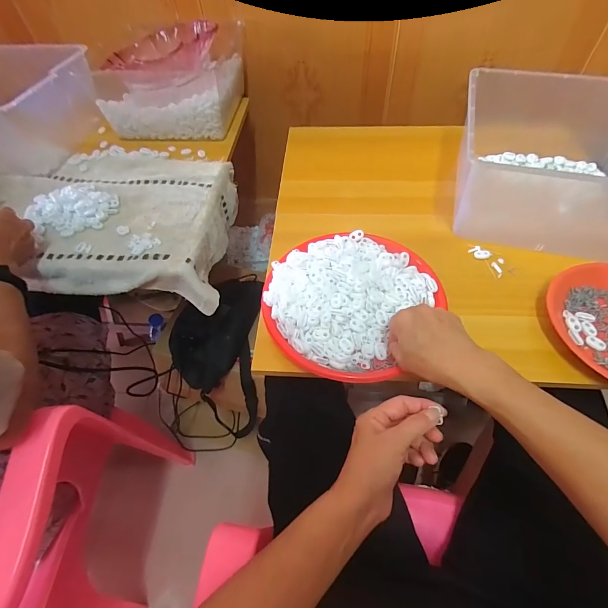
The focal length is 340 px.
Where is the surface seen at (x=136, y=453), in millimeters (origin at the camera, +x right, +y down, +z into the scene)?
(-407, 364, 833)

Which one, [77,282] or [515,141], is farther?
[515,141]

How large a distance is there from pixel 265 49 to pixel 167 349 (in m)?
0.74

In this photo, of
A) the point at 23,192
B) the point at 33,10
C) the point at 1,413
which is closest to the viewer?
the point at 1,413

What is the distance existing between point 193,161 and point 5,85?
0.47 m

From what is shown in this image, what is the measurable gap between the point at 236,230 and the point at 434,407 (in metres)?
1.00

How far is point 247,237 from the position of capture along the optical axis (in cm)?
117.9

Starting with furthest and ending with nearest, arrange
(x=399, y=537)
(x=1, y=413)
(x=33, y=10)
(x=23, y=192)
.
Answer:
(x=33, y=10), (x=23, y=192), (x=399, y=537), (x=1, y=413)

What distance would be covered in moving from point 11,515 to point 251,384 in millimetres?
426

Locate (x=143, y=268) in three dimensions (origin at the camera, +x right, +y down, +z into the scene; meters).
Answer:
(-0.250, -0.055, 0.533)

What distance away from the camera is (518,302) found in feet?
1.59

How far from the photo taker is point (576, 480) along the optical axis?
0.25 meters

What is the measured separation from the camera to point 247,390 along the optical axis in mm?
736

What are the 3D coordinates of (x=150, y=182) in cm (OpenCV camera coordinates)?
(-29.1, -23.1, 65.0)

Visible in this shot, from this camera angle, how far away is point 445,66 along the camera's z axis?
31.60 inches

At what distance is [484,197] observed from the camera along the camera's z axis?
1.792 ft

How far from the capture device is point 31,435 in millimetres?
390

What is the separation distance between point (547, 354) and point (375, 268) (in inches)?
10.04

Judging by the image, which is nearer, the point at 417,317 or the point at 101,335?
the point at 417,317

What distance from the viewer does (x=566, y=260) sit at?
0.51 m

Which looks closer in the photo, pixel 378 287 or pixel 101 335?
pixel 378 287

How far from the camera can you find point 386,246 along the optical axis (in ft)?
1.68

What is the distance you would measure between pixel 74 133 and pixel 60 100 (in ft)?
0.24
